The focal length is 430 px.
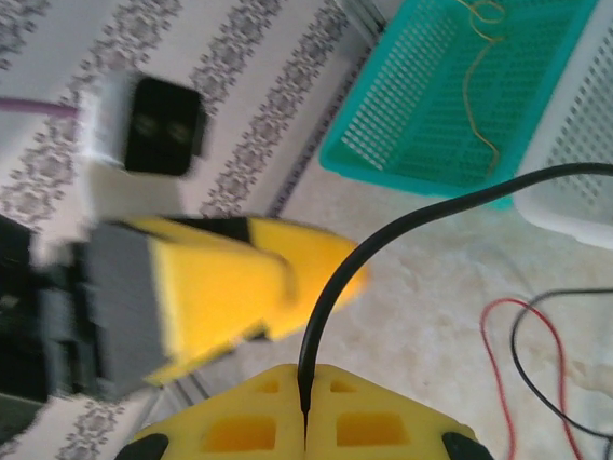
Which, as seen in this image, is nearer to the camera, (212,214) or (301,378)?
(301,378)

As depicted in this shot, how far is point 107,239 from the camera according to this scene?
0.436 ft

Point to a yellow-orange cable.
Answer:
[481, 51]

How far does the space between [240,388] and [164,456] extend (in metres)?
0.023

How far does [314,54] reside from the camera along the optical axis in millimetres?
799

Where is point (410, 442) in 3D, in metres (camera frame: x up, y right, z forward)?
(-0.031, 0.015, 0.062)

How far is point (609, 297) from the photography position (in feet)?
1.227

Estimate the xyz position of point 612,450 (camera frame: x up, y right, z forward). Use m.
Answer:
(-0.170, 0.236, 0.330)

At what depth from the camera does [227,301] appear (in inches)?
4.73

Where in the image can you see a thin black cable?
[384,234]

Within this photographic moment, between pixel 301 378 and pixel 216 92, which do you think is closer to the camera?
pixel 301 378

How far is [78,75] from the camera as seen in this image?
0.581 meters

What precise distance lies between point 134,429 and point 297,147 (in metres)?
0.604

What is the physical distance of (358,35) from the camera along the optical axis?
84.5 cm

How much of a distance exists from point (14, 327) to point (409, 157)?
509 millimetres

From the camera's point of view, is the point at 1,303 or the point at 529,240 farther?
the point at 529,240

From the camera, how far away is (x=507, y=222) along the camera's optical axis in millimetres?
466

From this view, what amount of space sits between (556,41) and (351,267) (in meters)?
0.563

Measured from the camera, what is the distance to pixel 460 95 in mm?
584
